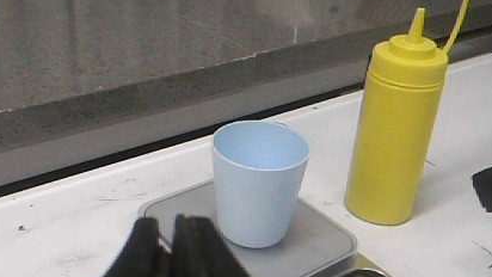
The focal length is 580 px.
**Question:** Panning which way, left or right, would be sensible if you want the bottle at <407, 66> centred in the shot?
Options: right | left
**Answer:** right

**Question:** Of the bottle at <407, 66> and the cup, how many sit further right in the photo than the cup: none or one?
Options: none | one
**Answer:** one

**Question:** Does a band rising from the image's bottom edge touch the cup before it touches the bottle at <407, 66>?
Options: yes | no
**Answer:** yes

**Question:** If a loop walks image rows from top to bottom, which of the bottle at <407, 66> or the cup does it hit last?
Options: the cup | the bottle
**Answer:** the cup

